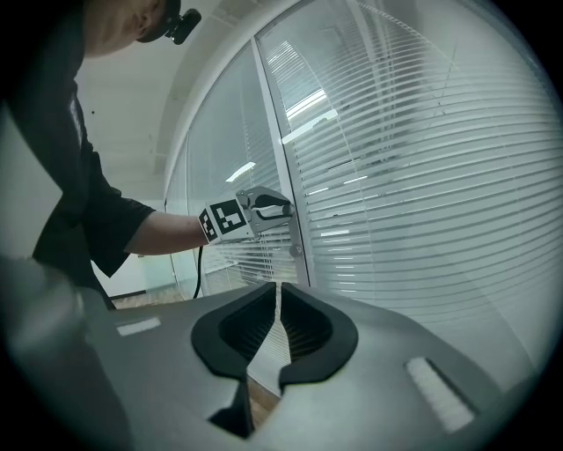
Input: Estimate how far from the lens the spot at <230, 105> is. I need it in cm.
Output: ~52.5 cm
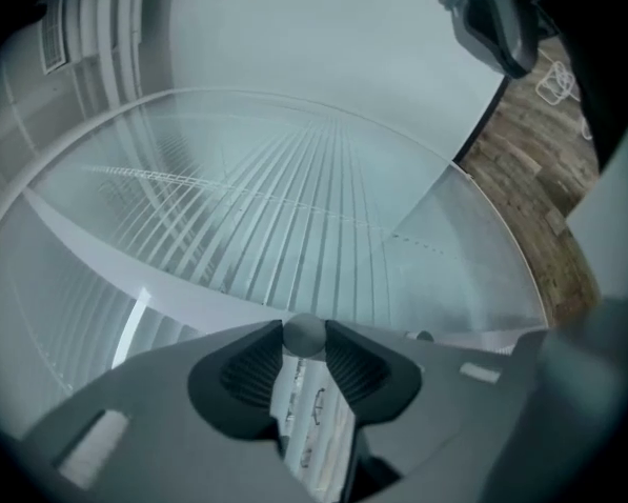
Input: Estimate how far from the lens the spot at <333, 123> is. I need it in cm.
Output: ~50.5 cm
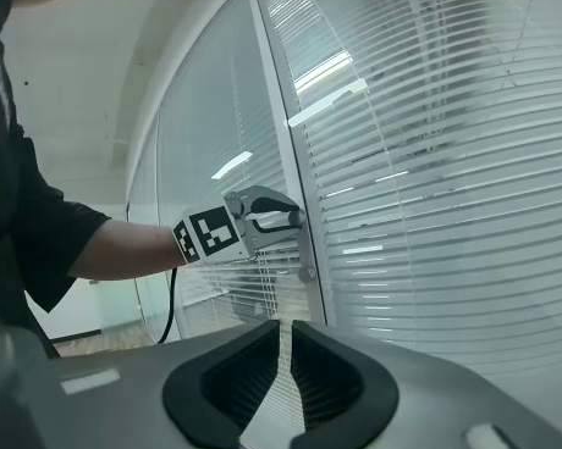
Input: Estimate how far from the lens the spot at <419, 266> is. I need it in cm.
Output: ~24.1 cm
